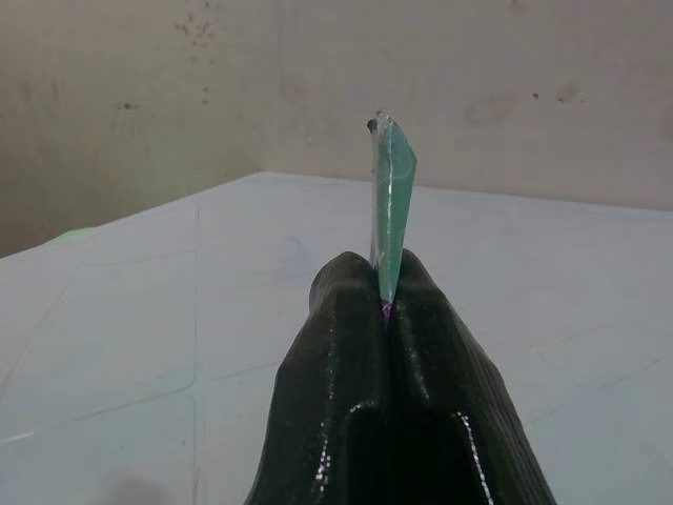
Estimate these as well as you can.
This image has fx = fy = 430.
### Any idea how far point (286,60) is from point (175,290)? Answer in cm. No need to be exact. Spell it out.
fifty-nine centimetres

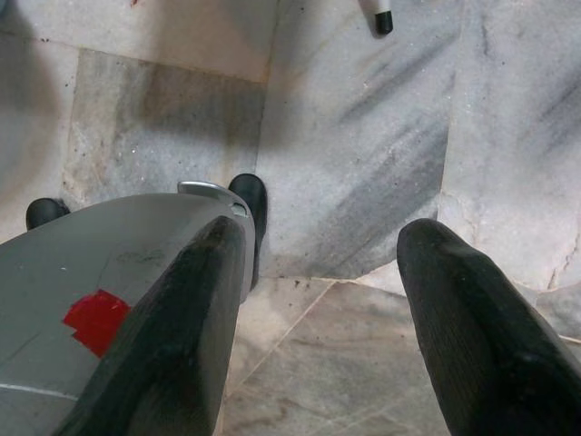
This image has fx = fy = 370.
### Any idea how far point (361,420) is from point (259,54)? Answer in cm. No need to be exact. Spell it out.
sixty-six centimetres

